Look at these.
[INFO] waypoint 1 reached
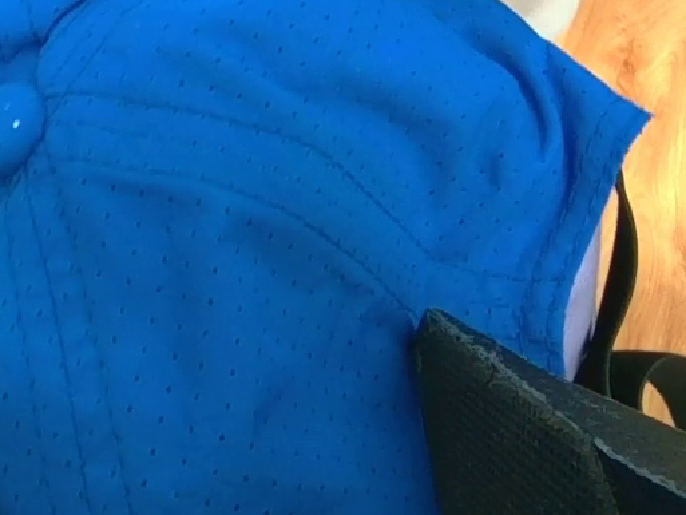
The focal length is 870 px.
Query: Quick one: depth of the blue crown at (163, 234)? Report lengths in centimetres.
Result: approx. 12.8 cm
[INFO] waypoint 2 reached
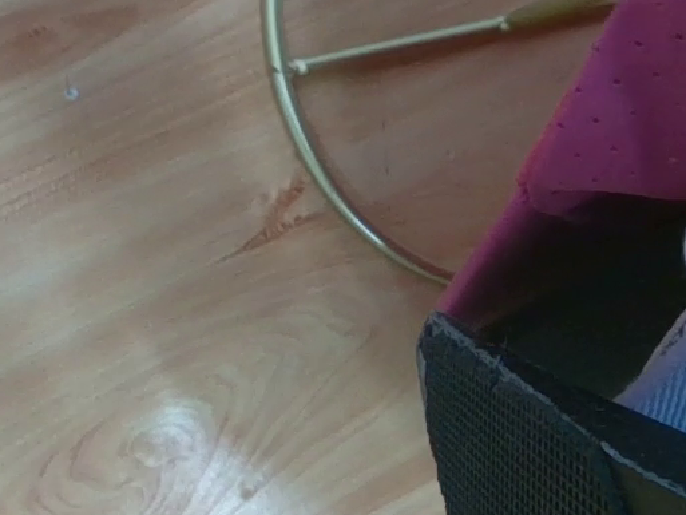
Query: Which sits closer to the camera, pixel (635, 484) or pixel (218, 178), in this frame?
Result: pixel (635, 484)
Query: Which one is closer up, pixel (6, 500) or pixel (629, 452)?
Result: pixel (629, 452)
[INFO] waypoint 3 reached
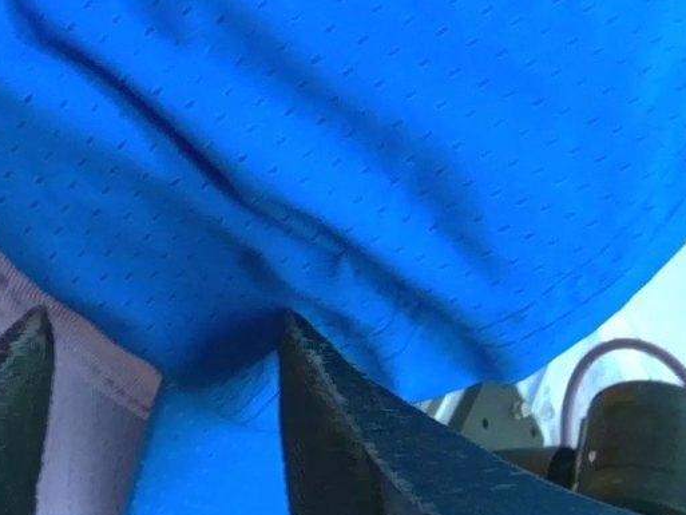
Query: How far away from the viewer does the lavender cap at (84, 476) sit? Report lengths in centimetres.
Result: approx. 16.0 cm
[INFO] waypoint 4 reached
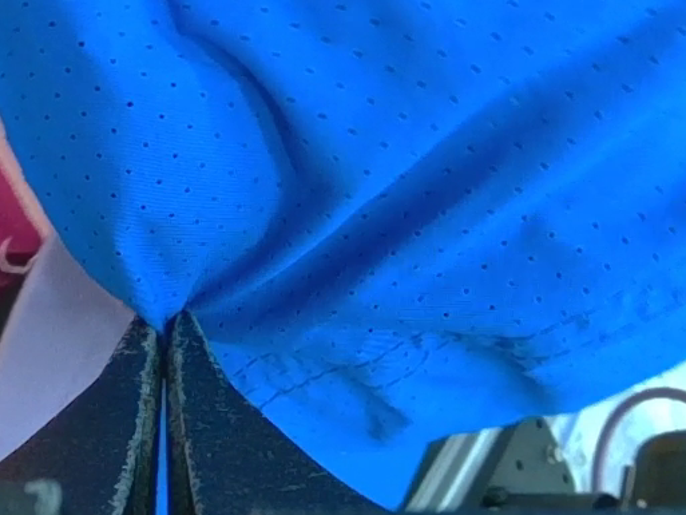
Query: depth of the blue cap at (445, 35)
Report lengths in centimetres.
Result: approx. 10.9 cm
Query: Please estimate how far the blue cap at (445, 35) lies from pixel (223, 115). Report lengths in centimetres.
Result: approx. 2.9 cm
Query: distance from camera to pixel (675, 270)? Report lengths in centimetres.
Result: approx. 13.2 cm
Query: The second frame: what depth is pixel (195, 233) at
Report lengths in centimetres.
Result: approx. 20.8 cm
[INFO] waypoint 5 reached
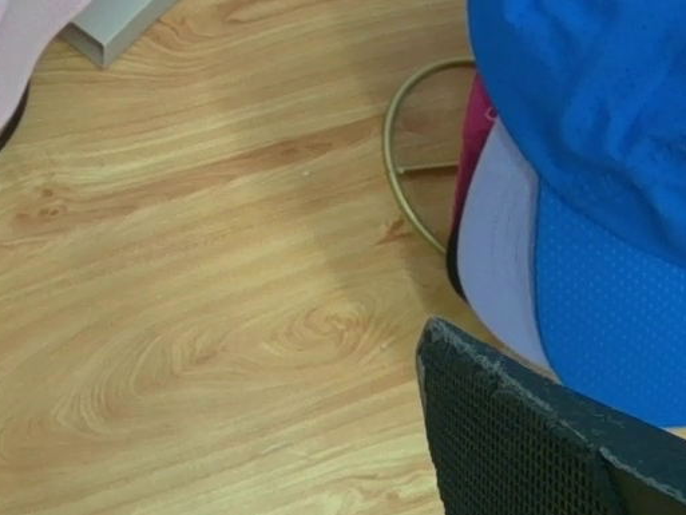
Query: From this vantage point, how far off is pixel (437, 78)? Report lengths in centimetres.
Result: approx. 55.6 cm
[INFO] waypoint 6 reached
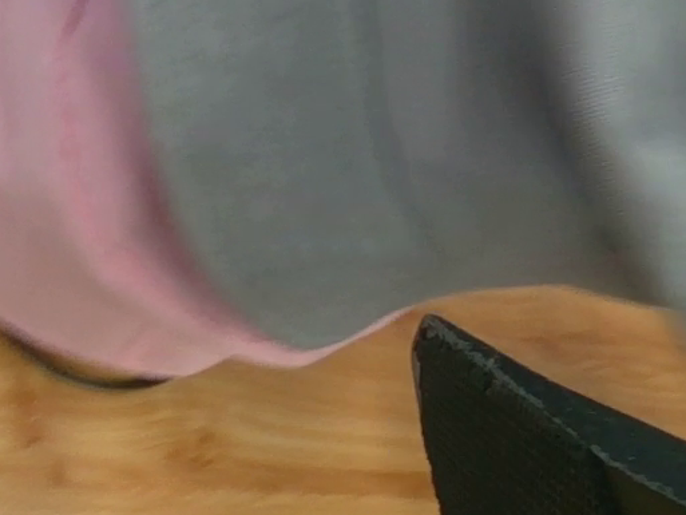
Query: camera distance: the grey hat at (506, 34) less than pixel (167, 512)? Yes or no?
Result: yes
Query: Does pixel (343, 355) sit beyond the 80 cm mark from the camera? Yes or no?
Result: no
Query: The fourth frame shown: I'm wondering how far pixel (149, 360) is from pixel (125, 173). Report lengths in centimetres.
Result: approx. 2.5 cm
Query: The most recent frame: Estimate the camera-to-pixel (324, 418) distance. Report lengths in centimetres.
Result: approx. 47.0 cm
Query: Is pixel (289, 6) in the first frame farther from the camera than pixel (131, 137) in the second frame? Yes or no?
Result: no
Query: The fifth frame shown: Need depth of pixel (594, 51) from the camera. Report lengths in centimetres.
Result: approx. 33.4 cm
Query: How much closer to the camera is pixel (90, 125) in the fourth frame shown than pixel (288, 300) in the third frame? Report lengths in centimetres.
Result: 2.6 cm
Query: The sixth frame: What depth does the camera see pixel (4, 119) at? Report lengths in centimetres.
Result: approx. 22.7 cm
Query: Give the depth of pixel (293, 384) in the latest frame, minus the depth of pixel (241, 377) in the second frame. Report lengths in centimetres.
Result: 24.9 cm
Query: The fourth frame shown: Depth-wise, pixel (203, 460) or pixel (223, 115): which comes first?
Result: pixel (203, 460)
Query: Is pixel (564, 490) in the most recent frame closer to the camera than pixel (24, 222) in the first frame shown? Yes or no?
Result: yes
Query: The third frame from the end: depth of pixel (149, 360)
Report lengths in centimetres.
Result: approx. 11.5 cm
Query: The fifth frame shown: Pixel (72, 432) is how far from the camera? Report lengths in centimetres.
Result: approx. 40.2 cm
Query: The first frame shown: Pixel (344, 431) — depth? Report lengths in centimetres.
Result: approx. 13.6 cm
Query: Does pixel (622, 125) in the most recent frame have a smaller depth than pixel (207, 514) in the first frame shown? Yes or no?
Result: no
